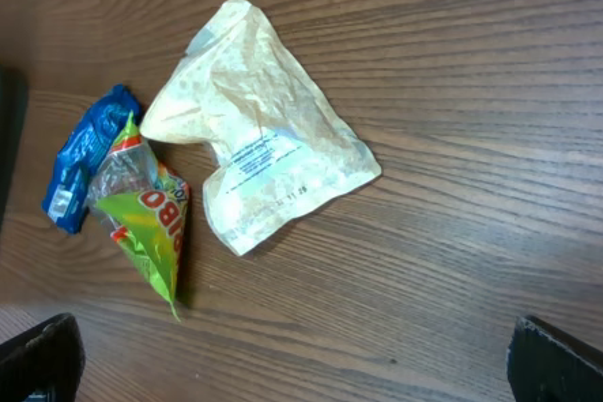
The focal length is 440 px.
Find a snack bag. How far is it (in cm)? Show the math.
Position in the image: (138, 192)
Edge pixels: (119, 245), (188, 189)
Size in the image = √((188 - 119)² + (245 - 189)²) = 89 px
Real size ≈ 8.0 cm
Depth = focal length · real size / size in the image = 440 · 8.0 / 89 = 39.6 cm
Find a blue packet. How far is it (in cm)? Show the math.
Position in the image: (80, 157)
Edge pixels: (53, 222), (122, 86)
Size in the image = √((122 - 53)² + (222 - 86)²) = 153 px
Real size ≈ 16.9 cm
Depth = focal length · real size / size in the image = 440 · 16.9 / 153 = 48.6 cm
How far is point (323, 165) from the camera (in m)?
0.328
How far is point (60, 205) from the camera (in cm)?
47.7
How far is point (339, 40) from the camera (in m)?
0.359
